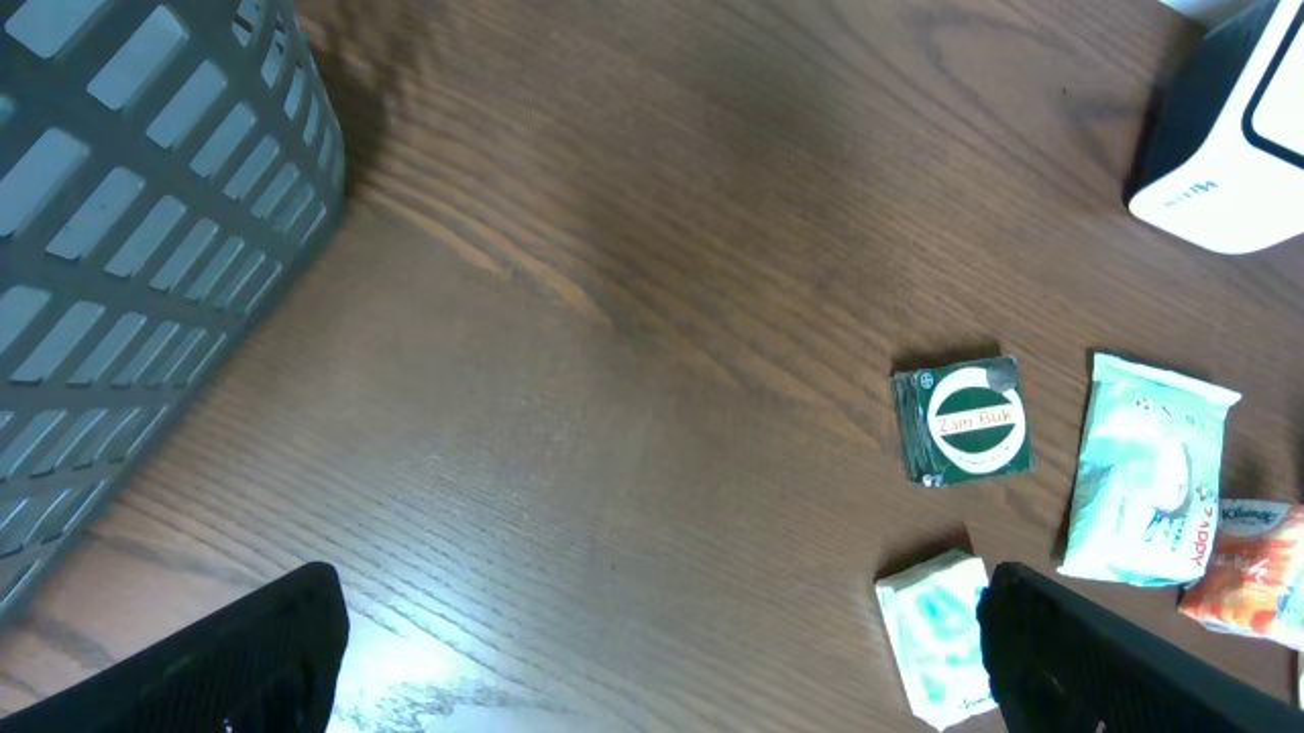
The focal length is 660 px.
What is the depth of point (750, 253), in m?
0.363
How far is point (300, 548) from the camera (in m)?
0.311
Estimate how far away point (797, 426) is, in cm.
35.7
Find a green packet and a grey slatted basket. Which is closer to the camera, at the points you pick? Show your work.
Green packet: pixel (966, 440), depth ≈ 34.3 cm
Grey slatted basket: pixel (174, 141), depth ≈ 18.2 cm
Depths: 18.2 < 34.3
Answer: grey slatted basket
